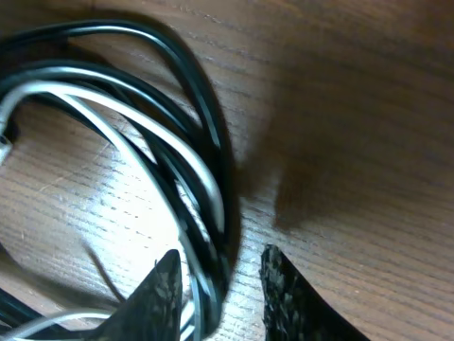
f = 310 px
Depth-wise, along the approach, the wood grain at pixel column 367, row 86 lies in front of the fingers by 0.8in.
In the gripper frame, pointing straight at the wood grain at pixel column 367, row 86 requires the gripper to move up.
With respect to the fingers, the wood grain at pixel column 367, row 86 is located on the right.
